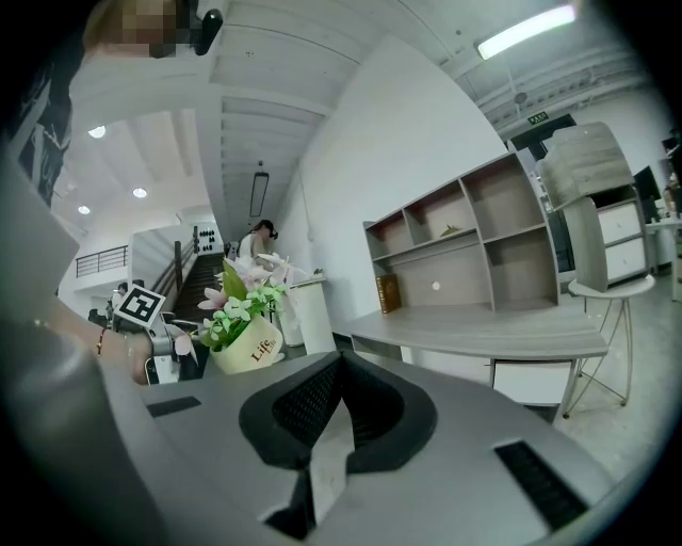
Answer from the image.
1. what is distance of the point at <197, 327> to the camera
20.6 centimeters
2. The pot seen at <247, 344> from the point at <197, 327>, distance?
9.5 centimeters
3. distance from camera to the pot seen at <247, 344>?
21.8 centimeters
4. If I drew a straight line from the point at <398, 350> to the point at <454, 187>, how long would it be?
97.7 centimeters
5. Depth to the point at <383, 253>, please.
107.0 centimeters
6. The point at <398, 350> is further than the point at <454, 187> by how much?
37.1 centimeters
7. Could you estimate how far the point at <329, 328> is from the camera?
146.5 centimeters
